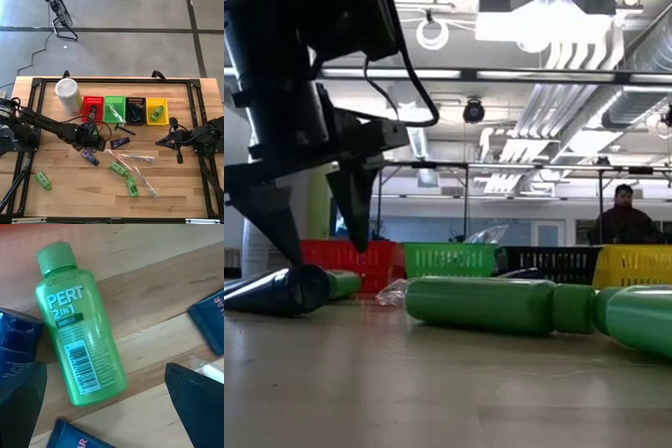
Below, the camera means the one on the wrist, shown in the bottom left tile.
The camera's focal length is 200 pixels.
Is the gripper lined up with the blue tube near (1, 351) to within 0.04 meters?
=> no
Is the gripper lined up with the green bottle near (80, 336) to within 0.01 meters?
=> no
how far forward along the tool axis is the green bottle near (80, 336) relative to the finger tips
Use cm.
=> 1.1 centimeters
